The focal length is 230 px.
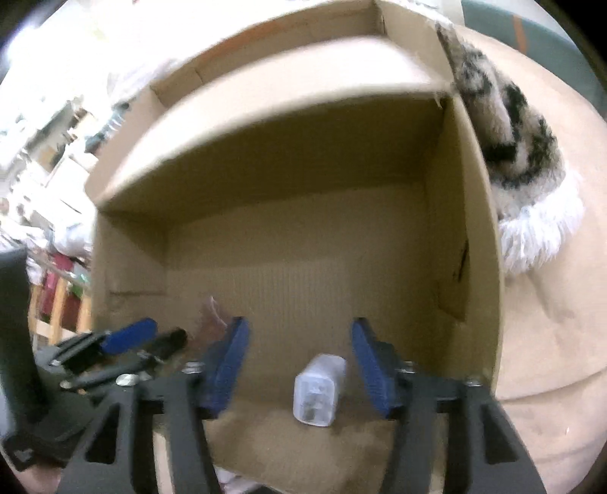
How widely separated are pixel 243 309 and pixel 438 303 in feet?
0.526

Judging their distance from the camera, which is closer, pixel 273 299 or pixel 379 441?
pixel 379 441

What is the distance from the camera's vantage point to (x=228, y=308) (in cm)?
20.7

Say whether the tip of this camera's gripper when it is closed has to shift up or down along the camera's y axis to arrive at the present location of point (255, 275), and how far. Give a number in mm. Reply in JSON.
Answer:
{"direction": "up", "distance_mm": 26}

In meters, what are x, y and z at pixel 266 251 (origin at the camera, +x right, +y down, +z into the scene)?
(-0.030, -0.010, 0.198)

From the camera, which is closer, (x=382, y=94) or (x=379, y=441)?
(x=382, y=94)

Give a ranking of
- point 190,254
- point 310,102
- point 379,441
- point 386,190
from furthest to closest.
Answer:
point 190,254 → point 386,190 → point 379,441 → point 310,102

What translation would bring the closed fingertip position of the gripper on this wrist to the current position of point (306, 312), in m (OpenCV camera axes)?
(0.002, 0.002, 0.053)

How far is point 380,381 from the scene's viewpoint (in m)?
0.071

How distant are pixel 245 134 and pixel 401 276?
5.46 inches

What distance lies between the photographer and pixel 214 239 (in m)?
0.219

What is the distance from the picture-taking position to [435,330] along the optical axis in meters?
0.143

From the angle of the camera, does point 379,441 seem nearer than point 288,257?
Yes

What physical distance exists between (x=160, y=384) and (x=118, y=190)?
15.4 centimetres

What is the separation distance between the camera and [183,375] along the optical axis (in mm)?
71

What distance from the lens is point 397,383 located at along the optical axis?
0.067 metres

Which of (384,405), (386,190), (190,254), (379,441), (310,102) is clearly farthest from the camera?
(190,254)

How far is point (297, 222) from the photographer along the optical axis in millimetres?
190

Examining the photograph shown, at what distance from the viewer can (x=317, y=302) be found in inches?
7.09

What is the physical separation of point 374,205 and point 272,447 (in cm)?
19.7

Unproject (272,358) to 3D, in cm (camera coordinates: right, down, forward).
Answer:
(-2.5, 8.0, 18.7)

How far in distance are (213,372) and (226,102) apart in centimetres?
16.0

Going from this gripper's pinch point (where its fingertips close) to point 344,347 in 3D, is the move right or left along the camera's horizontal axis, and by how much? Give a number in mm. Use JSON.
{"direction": "right", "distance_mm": 31}

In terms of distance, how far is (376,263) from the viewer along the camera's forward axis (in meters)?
0.167

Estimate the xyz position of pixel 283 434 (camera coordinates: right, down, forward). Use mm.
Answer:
(-14, 130, 143)

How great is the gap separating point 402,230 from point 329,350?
10.8 centimetres

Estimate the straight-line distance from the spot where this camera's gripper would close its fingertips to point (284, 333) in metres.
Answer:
0.063
